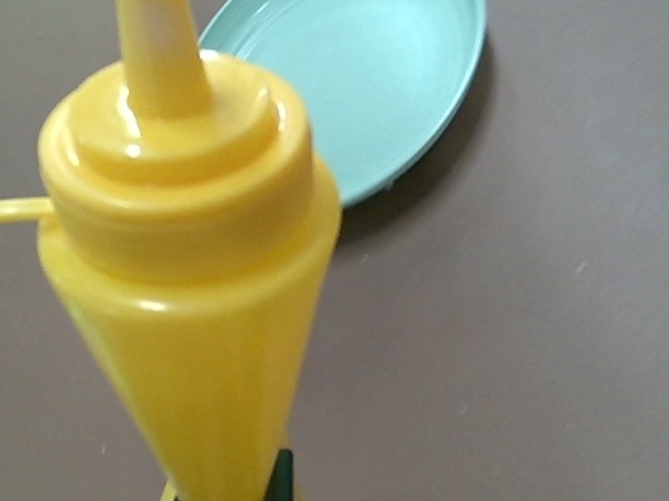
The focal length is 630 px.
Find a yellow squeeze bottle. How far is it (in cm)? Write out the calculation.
Location: (187, 242)
Edges: (55, 214), (322, 275)
Apparent size = √((322 − 55)² + (275 − 214)²) = 274 px
Actual size ≈ 3.3 cm
Distance from the camera = focal length × actual size ÷ apparent size = 630 × 3.3 ÷ 274 = 7.6 cm
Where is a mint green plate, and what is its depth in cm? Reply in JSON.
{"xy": [369, 15], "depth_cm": 37.6}
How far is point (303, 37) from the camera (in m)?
0.396
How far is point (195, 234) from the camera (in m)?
0.069
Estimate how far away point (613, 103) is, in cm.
28.8
